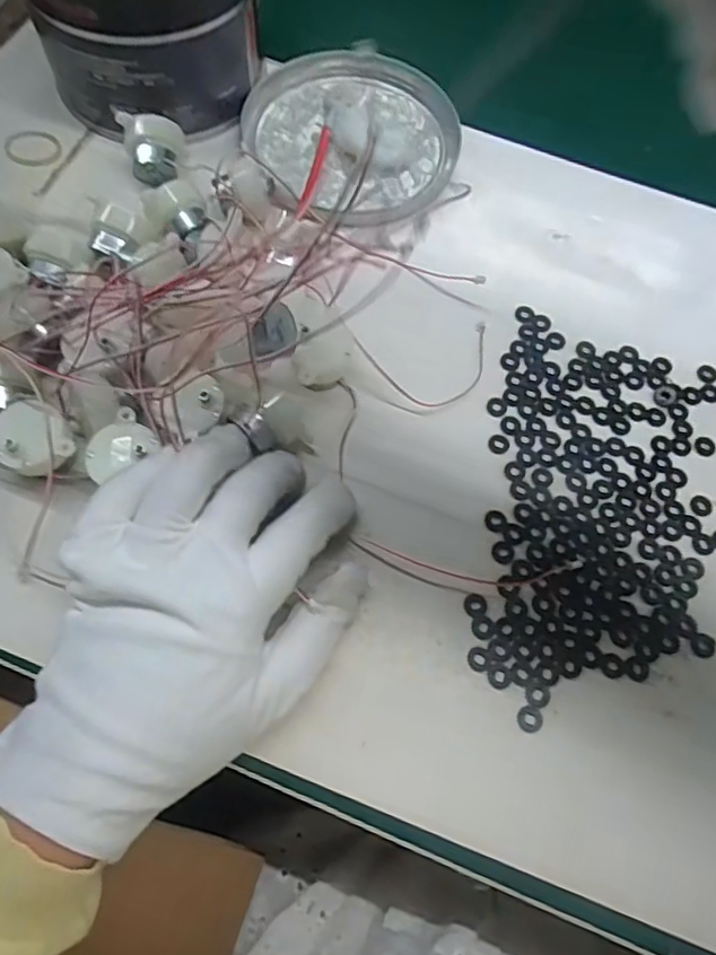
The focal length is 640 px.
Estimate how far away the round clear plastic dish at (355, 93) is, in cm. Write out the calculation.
Edges: (239, 138), (462, 138)
True size ≈ 13.7 cm
Size in the image = 462 − 239 = 223 px
Depth = focal length × true size ÷ size in the image = 640 × 13.7 ÷ 223 = 39.3 cm
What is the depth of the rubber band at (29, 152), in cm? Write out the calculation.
Edges: (3, 148), (62, 148)
True size ≈ 3.4 cm
Size in the image = 62 − 3 = 59 px
Depth = focal length × true size ÷ size in the image = 640 × 3.4 ÷ 59 = 36.9 cm
